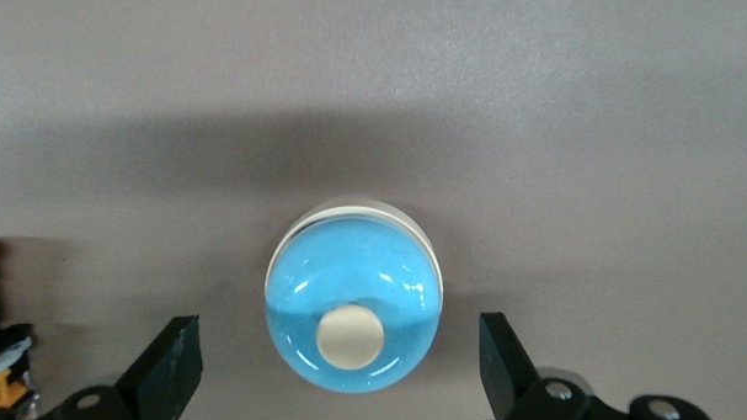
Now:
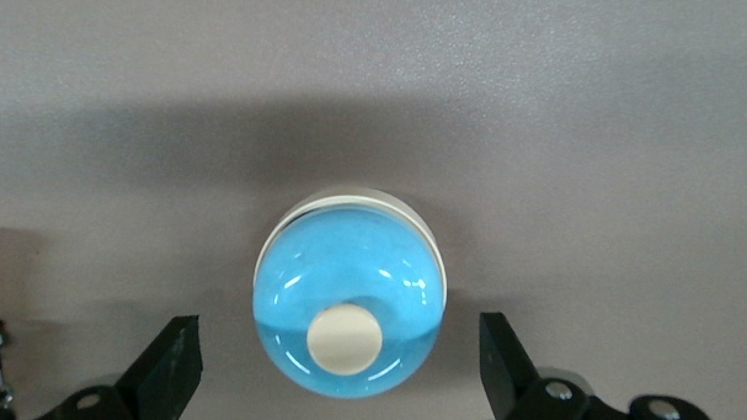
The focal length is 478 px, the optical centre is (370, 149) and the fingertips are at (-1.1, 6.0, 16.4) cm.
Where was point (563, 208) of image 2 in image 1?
[550, 217]
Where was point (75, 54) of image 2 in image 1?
[100, 76]
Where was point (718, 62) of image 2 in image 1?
[690, 81]
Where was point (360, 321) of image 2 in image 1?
[364, 320]
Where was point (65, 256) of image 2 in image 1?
[90, 264]
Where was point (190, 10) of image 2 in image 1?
[206, 36]
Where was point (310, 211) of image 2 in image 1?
[317, 221]
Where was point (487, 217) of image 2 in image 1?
[481, 225]
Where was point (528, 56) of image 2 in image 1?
[516, 77]
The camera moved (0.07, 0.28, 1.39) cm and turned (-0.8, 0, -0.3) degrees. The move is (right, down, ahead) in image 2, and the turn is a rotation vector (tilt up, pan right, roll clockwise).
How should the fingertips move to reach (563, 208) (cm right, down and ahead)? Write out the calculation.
Match in image 1: (550, 217)
Lens distortion: small
Corrected for the turn = (550, 217) rotated by (0.8, 0, 0.3) degrees = (549, 211)
Disparity in x = 549 − 563 = -14 px
Pixels from centre = 549 − 370 = 179 px
Depth = (focal length × move right − pixels from centre × move ahead) ÷ disparity = (478 × 0.07 − 179 × 1.39) ÷ (-14) = (33.46 − 248.81) ÷ (-14) = -215.35 ÷ (-14) = 15.4 cm
Right of the camera = (x − centre x) × depth ÷ focal length = (563 − 370) × 15.4 ÷ 478 = 6.2 cm
Down from the camera = (y − centre y) × depth ÷ focal length = (208 − 149) × 15.4 ÷ 478 = 1.9 cm
From the fingertips = (right, down, depth) − fingertips = (6.2, 1.9, 15.4) − (-1.1, 6.0, 16.4) = (7.3, -4.1, -1.0) cm
Would closing now pinch that exact spot? no
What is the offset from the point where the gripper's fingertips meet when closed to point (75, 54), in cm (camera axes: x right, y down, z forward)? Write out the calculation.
Match in image 1: (100, 76)
Lens distortion: small
Corrected for the turn = (100, 76) rotated by (0.8, 0, 0.3) degrees = (100, 68)
Disparity in x = 100 − 75 = 25 px
Pixels from centre = 100 − 370 = -270 px
Depth = (focal length × move right − pixels from centre × move ahead) ÷ disparity = (478 × 0.07 − (-270) × 1.39) ÷ 25 = (33.46 − (-375.3)) ÷ 25 = 408.76 ÷ 25 = 16.4 cm
Right of the camera ≈ -10.3 cm
Down from the camera ≈ -3.3 cm
From the fingertips = (right, down, depth) − fingertips = (-10.3, -3.3, 16.4) − (-1.1, 6.0, 16.4) = (-9.2, -9.3, 0.0) cm
Would closing now pinch that exact spot? no
